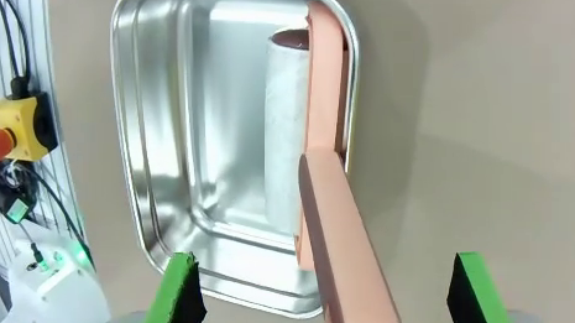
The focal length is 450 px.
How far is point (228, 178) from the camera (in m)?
0.29
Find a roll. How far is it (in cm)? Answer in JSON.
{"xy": [288, 48], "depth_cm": 19.7}
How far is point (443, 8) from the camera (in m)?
0.22
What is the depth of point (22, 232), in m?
0.64
